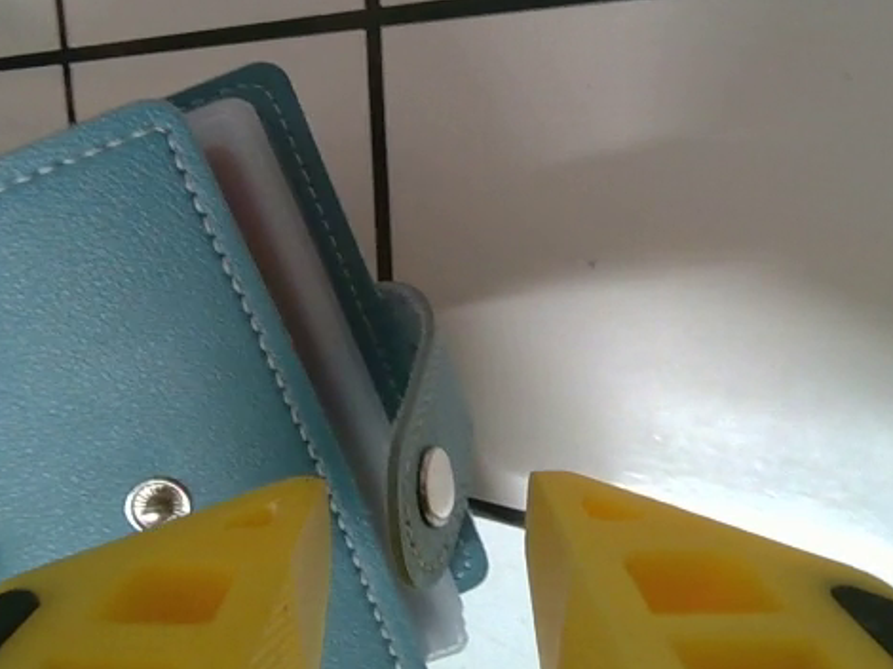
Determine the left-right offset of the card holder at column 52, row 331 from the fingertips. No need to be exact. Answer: 5 cm to the left
